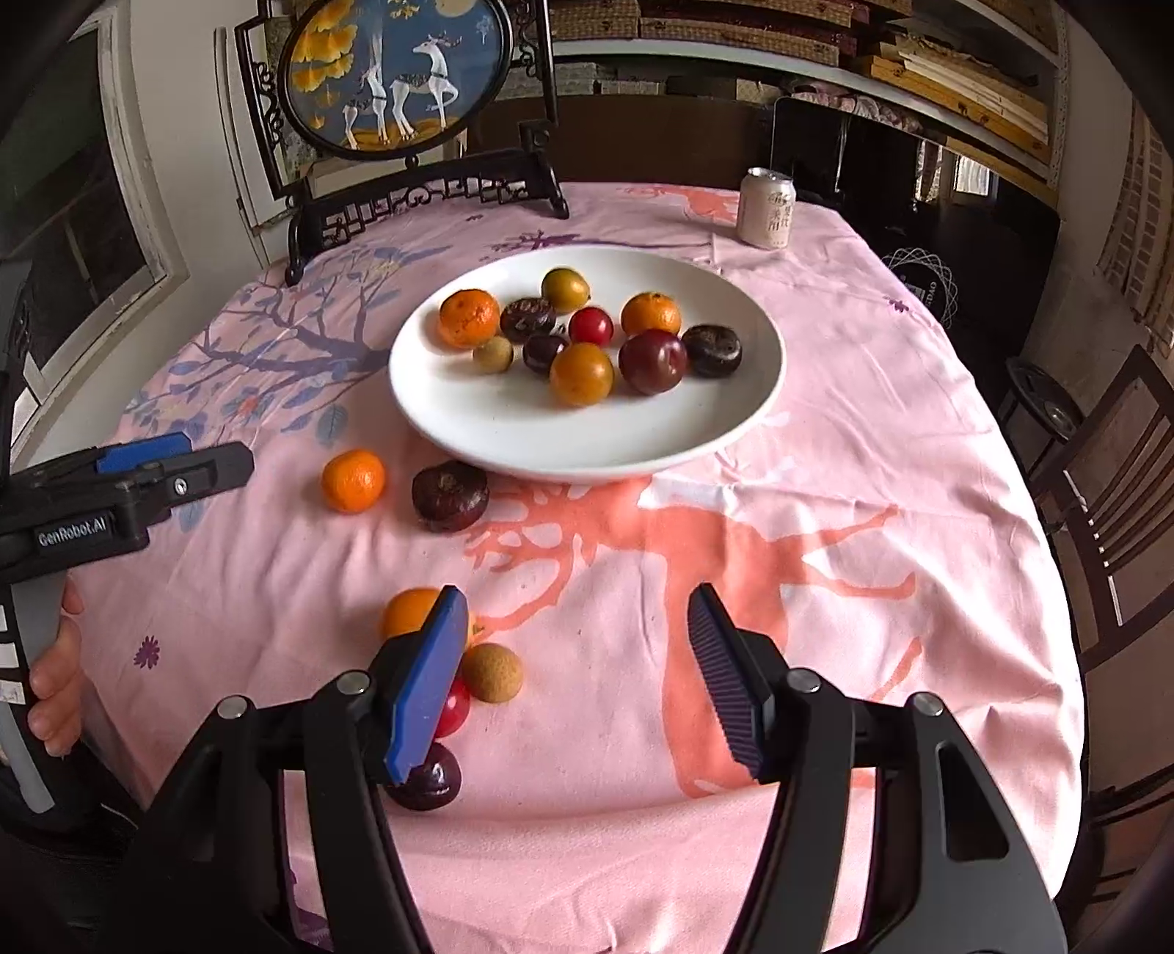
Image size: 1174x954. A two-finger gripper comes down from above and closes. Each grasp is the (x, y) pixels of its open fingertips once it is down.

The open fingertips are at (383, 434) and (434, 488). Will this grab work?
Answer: No

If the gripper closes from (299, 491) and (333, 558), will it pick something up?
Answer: No

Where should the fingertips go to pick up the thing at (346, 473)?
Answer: [[315, 513], [396, 454]]

